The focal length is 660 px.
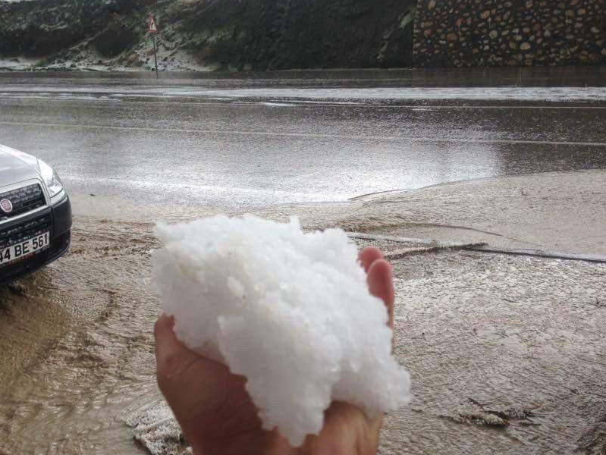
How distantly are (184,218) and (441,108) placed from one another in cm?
667

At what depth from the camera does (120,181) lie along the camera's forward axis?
749cm

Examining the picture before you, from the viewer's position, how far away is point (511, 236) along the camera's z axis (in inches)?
196

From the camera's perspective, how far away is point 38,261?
4125 millimetres

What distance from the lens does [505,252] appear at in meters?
4.59

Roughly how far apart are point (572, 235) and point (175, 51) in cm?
2048

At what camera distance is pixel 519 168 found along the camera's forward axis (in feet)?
23.4

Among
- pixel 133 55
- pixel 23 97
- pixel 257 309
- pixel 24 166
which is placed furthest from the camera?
pixel 133 55

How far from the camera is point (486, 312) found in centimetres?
371

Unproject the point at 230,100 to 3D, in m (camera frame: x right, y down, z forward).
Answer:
(-1.49, -2.63, 13.64)

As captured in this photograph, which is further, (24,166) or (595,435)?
(24,166)

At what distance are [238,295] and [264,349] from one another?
11 cm

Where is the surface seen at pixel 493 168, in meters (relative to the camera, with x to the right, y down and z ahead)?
(2.07, -0.64, 7.22)

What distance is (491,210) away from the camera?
567 centimetres

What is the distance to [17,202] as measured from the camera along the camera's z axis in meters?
3.97

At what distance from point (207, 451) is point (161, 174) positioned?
6789 mm

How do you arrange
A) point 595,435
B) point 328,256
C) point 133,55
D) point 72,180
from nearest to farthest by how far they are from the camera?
point 328,256, point 595,435, point 72,180, point 133,55

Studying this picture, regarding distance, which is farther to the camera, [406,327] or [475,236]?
[475,236]

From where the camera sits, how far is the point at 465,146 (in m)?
8.39

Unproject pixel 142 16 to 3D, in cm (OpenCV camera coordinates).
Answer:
(-627, -823, 2570)

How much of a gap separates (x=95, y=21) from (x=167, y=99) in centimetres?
1436

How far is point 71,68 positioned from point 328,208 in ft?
71.0
